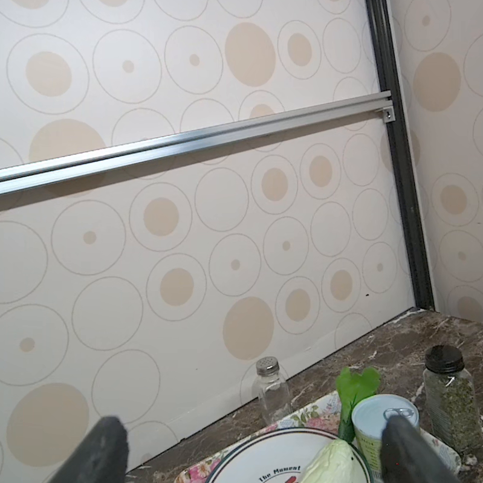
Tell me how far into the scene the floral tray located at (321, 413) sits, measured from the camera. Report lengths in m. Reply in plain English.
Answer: The camera is separated from the floral tray located at (321, 413) by 0.595 m.
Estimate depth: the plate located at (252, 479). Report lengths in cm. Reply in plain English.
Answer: The range from the camera to the plate located at (252, 479) is 49.5 cm.
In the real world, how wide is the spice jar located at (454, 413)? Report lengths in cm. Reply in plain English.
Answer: The estimated width of the spice jar located at (454, 413) is 5.3 cm.
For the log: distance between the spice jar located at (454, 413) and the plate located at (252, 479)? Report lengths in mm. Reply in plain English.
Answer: The actual distance between the spice jar located at (454, 413) and the plate located at (252, 479) is close to 251 mm.
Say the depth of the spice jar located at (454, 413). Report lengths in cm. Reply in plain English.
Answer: In this image, the depth of the spice jar located at (454, 413) is roughly 47.2 cm.
